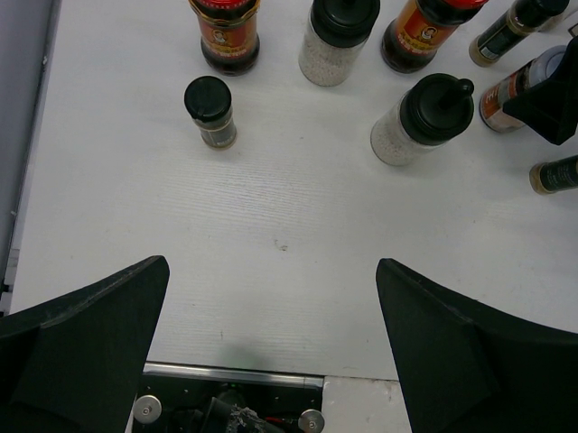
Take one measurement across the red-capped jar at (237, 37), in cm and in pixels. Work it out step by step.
Physical span ≈ 5.8 cm
Opposite edges: (201, 37), (258, 37)
Span in pixels = 258 − 201 = 57 px
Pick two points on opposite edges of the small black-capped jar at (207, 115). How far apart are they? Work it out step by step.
Physical span ≈ 3.6 cm
Opposite edges: (195, 122), (231, 103)
Span in pixels = √((231 − 195)² + (122 − 103)²) = 41 px
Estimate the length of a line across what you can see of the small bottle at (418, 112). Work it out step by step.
Physical span ≈ 5.6 cm
Opposite edges: (404, 96), (445, 142)
Span in pixels = √((445 − 404)² + (142 − 96)²) = 62 px
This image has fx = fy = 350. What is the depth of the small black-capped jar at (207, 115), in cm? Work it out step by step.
Depth = focal length × physical span ÷ span in pixels = 350 × 3.6 ÷ 41 = 30.7 cm
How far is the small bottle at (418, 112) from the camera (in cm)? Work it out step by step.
Depth = focal length × physical span ÷ span in pixels = 350 × 5.6 ÷ 62 = 31.6 cm
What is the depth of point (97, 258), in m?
0.382
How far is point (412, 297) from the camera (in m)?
0.109
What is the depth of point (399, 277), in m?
0.121
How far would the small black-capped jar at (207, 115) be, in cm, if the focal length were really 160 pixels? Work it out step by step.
Depth = focal length × physical span ÷ span in pixels = 160 × 3.6 ÷ 41 = 14.0 cm
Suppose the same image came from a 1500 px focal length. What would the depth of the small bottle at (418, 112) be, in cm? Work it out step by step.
Depth = focal length × physical span ÷ span in pixels = 1500 × 5.6 ÷ 62 = 135.5 cm
